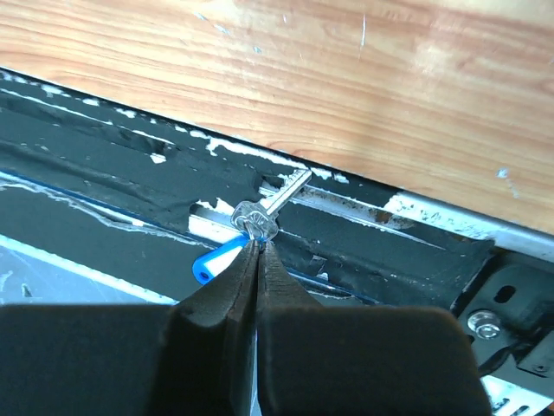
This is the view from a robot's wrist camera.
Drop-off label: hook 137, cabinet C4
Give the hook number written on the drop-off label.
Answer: Hook 137
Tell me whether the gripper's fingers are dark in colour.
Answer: Yes, the gripper's fingers are dark.
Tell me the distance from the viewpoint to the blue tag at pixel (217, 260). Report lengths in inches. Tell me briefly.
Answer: Depth: 7.4 inches.
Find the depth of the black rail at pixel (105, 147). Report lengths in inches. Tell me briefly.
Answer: The black rail at pixel (105, 147) sits about 7.1 inches away.
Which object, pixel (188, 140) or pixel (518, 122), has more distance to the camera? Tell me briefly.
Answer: Pixel (188, 140) lies farther out.
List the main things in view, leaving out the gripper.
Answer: A silver key with a blue tag, a wooden surface, a worn black strip and a bolt are in view.
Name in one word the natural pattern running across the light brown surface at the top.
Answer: Grain
